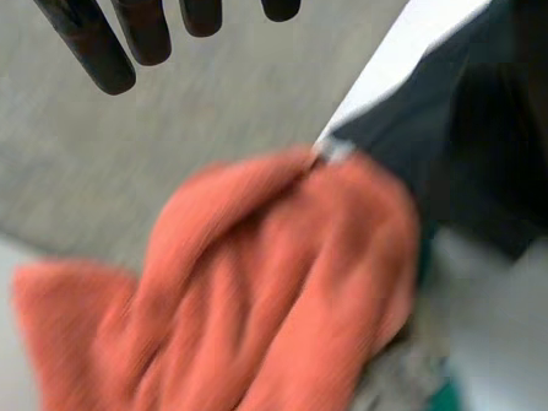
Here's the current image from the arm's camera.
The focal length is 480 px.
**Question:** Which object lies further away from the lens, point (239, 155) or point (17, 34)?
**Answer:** point (239, 155)

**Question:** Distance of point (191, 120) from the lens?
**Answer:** 63.6cm

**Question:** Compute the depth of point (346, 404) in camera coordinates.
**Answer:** 22.7cm

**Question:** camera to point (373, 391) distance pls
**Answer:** 23.5cm

